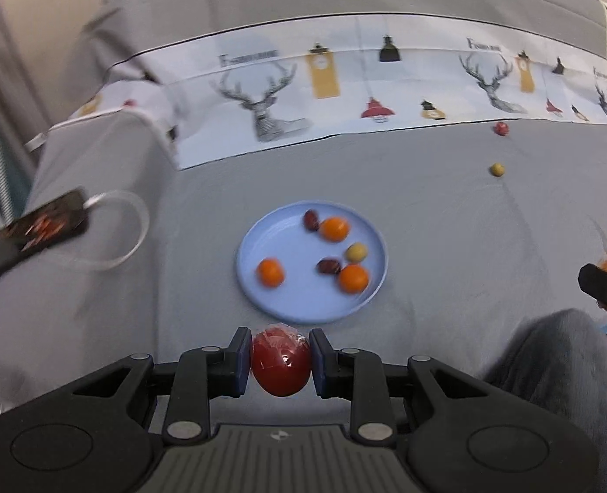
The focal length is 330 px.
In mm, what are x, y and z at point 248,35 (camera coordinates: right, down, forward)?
(-109, -454, 582)

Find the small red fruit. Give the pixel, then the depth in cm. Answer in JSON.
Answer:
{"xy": [501, 129], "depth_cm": 60.2}

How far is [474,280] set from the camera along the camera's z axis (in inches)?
15.94

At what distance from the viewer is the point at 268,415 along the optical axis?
1.063ft

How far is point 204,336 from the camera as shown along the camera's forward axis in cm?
38.3

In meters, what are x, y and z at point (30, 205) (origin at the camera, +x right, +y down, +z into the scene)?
(-0.376, -0.061, 0.330)

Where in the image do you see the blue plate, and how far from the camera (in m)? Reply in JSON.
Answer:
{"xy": [287, 306], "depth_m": 0.399}

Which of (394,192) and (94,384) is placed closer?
(94,384)

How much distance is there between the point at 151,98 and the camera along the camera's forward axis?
1.766 ft

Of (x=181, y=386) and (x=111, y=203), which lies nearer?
(x=181, y=386)

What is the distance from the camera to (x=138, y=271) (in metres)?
0.37

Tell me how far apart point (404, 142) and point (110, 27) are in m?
0.68

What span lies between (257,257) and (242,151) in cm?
27.9

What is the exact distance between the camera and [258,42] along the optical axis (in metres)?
0.59

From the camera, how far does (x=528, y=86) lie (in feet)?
2.25

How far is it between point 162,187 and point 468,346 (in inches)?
20.70

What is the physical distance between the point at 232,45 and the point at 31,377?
680mm

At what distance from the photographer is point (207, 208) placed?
0.53m
